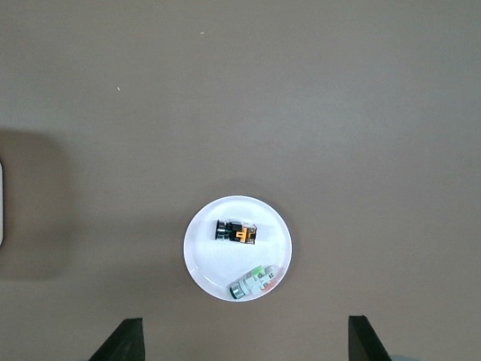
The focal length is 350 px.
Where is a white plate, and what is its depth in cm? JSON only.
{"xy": [217, 263], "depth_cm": 61.2}
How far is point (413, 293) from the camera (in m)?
0.630
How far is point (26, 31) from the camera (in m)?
0.566
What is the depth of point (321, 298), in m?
0.625
